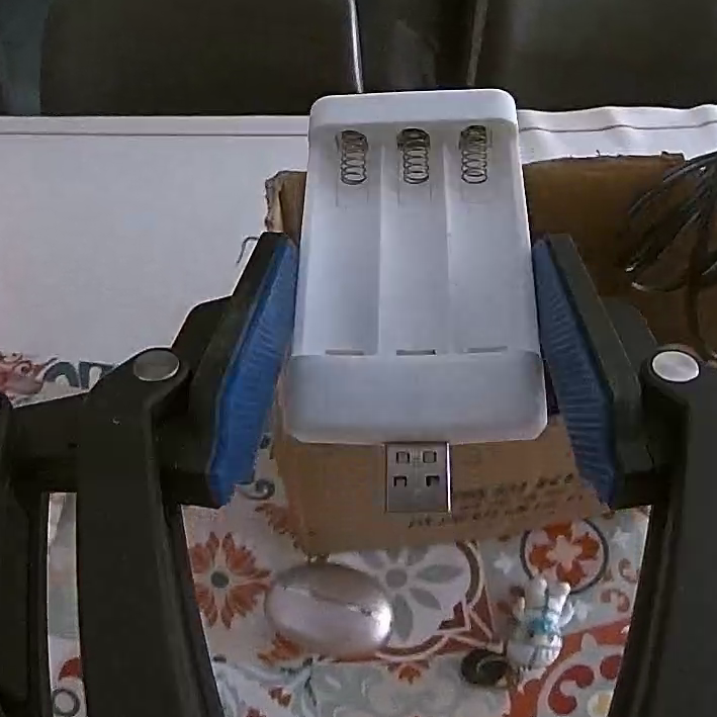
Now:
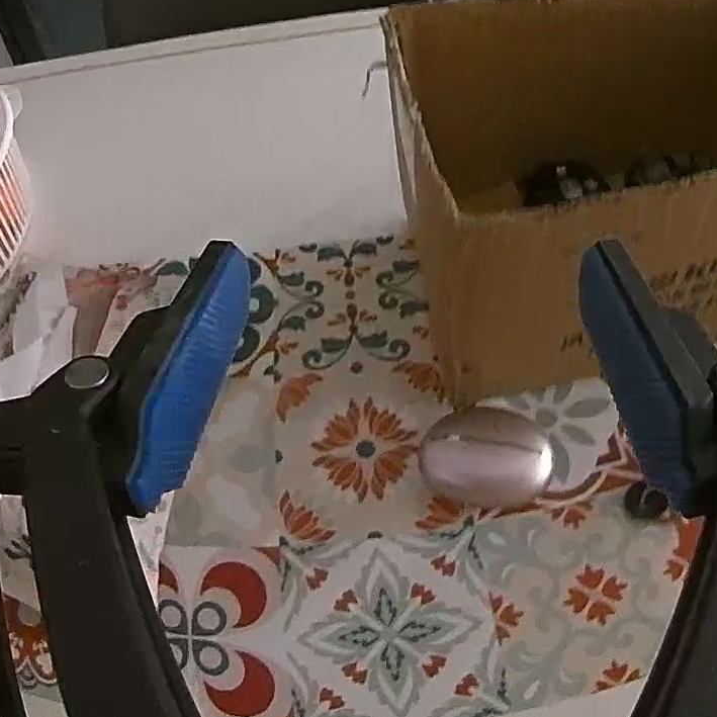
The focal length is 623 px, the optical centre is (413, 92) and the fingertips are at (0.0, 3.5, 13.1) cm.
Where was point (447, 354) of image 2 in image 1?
[296, 515]
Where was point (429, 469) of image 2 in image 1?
[273, 613]
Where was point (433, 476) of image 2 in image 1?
[276, 620]
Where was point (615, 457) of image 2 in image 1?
[459, 623]
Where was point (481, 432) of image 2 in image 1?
[324, 590]
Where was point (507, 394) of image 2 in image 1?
[361, 550]
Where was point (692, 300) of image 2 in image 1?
[547, 499]
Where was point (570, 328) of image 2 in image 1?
[415, 515]
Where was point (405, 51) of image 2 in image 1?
[285, 219]
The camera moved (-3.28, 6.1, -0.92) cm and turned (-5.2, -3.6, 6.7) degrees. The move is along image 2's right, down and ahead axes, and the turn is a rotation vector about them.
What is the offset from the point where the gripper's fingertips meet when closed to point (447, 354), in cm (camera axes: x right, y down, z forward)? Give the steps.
Match in image 1: (296, 515)
Lens distortion: too large to triangulate
Depth ~ 26.4 cm
Right of the camera ~ 1.5 cm
Down from the camera ~ 11.8 cm
Offset = (right, down, depth) - fingertips = (1.5, 11.8, 26.4) - (0.0, 3.5, 13.1) = (1.5, 8.3, 13.3) cm
Would the fingertips close on that exact spot? no
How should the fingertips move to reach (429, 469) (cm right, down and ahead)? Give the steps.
Match in image 1: (273, 613)
Lens distortion: too large to triangulate
Depth ~ 24.7 cm
Right of the camera ~ 0.7 cm
Down from the camera ~ 17.2 cm
Offset = (right, down, depth) - fingertips = (0.7, 17.2, 24.7) - (0.0, 3.5, 13.1) = (0.7, 13.7, 11.6) cm
Would the fingertips close on that exact spot? no
